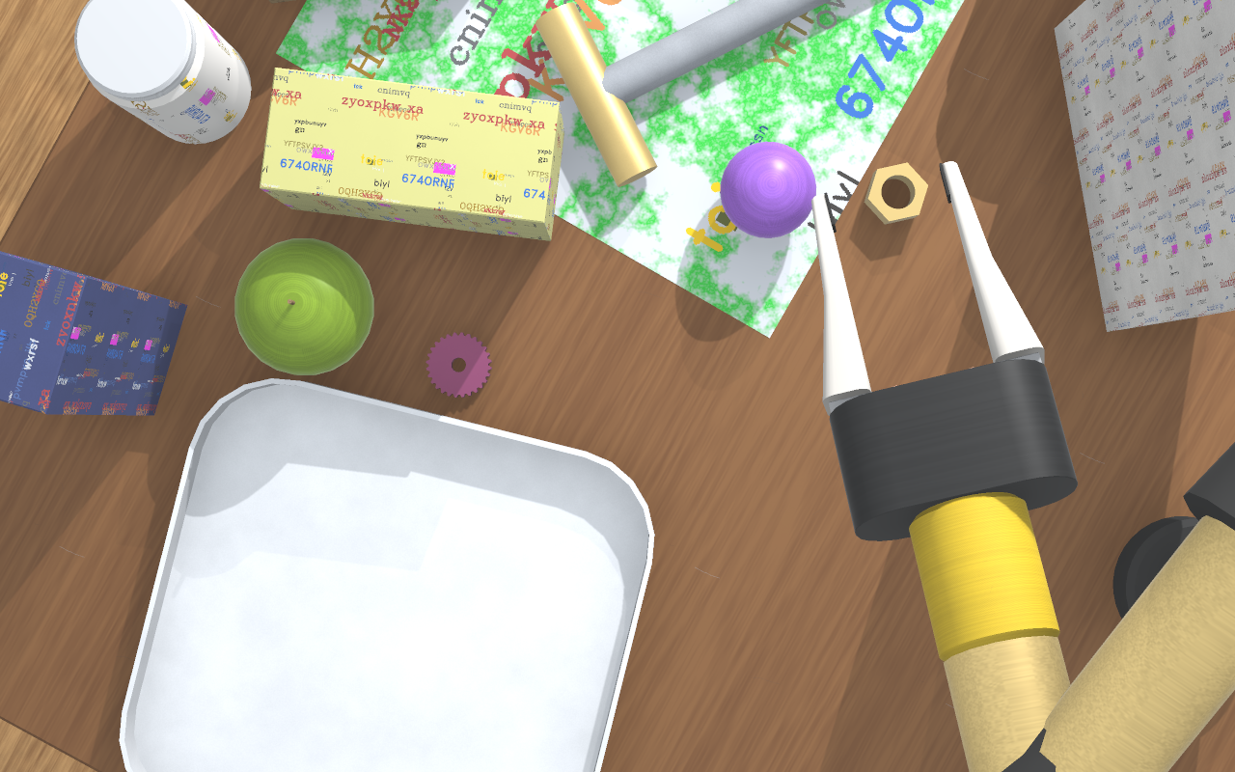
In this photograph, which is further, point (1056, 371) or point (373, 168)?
point (1056, 371)

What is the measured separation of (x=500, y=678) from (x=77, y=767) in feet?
3.609

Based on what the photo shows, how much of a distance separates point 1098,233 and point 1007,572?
39.0 cm

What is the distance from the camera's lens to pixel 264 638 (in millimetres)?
1059

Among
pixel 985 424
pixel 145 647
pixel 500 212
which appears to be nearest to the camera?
pixel 985 424

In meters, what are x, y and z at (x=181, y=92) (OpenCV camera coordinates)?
(-0.234, -0.158, 0.942)

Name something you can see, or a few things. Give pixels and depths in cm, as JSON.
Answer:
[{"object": "nut", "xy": [910, 180], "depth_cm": 105.2}, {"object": "box", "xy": [81, 342], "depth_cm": 88.4}]

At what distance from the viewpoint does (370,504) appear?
1.061 meters

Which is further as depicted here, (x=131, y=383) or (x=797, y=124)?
(x=797, y=124)

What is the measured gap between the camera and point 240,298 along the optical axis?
1.006m

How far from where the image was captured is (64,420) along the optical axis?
106.5cm

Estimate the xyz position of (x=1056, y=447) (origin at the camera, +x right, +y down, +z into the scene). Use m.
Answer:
(0.185, 0.026, 0.738)

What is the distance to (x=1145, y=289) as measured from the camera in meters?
0.975

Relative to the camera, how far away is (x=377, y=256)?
1067mm

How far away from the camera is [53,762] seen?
6.506 feet

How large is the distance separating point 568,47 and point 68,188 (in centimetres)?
31.6

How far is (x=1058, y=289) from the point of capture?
1066mm

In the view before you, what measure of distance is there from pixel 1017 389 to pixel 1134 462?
355 mm
